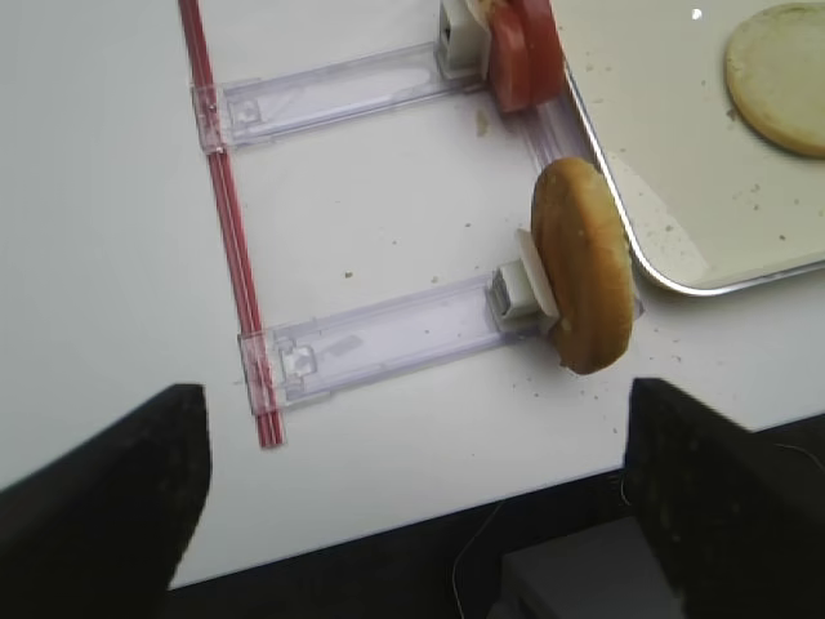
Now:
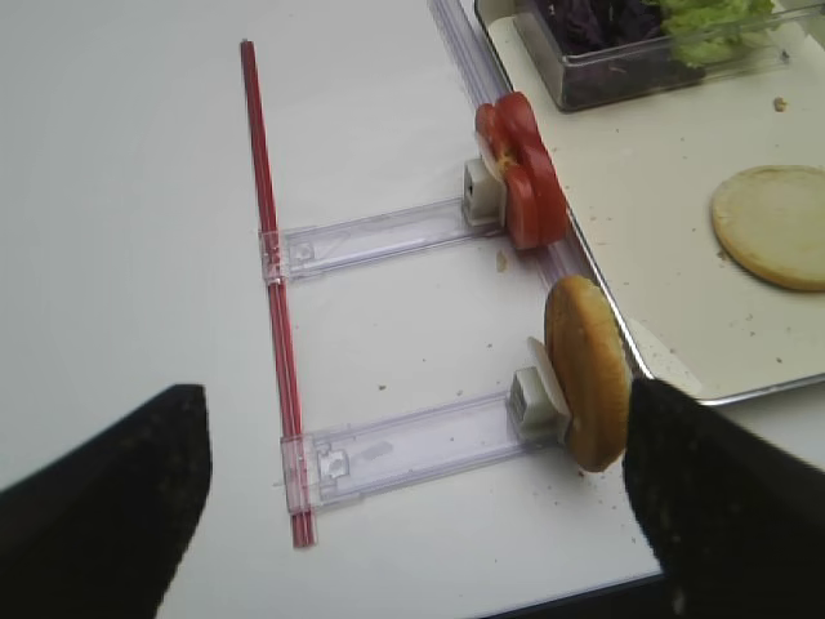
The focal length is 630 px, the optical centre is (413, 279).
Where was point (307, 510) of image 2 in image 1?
[272, 409]
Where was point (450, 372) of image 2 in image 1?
[424, 256]
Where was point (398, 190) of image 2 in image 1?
[359, 30]
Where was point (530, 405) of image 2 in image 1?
[515, 303]
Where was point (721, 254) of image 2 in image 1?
[731, 113]
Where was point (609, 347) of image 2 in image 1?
[613, 253]
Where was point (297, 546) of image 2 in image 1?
[264, 446]
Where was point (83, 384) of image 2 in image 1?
[3, 276]
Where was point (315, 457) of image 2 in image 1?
[278, 354]
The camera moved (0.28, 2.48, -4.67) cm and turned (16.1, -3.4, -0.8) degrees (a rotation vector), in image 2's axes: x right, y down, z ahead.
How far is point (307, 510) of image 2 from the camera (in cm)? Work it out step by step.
Match in image 1: (272, 409)
Lens distortion: small
With the camera's turn undone = (272, 409) rotated by (-16.1, 3.4, 0.8) degrees = (295, 606)
Shift in y = 606 - 510 = 96 px
Pixels from centre = 606 - 279 = 327 px
Depth = (focal length * move down - pixels from centre * move ahead) / shift = (630 * 2.48 - 327 * (-4.67)) / 96 = (1562.4 - (-1527.09)) / 96 = 3089.49 / 96 = 32.2 cm
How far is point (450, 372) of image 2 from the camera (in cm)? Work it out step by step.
Match in image 1: (424, 256)
Lens distortion: small
With the camera's turn undone = (424, 256) rotated by (-16.1, 3.4, 0.8) degrees = (462, 437)
Shift in y = 437 - 372 = 65 px
Pixels from centre = 437 - 279 = 158 px
Depth = (focal length * move down - pixels from centre * move ahead) / shift = (630 * 2.48 - 158 * (-4.67)) / 65 = (1562.4 - (-737.86)) / 65 = 2300.26 / 65 = 35.4 cm
